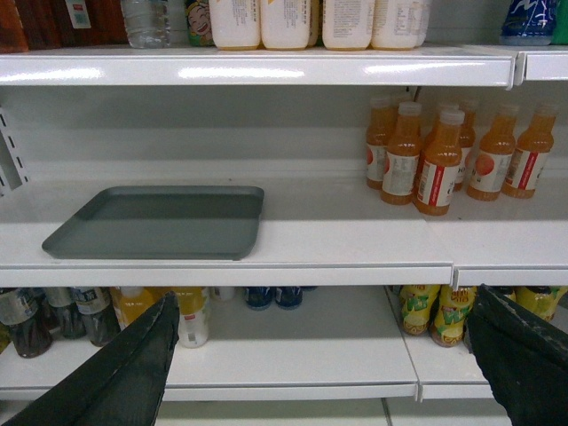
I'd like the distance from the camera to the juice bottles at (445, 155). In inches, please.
25.0 inches

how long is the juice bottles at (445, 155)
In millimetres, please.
196 millimetres

